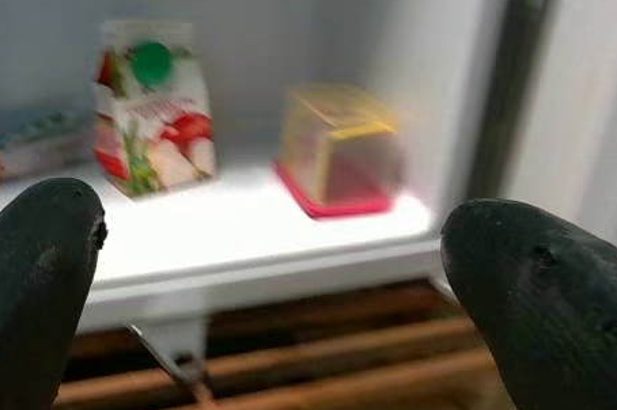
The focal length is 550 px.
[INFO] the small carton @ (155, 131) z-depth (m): 0.382
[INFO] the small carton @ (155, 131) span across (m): 0.079
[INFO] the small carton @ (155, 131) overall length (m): 0.118
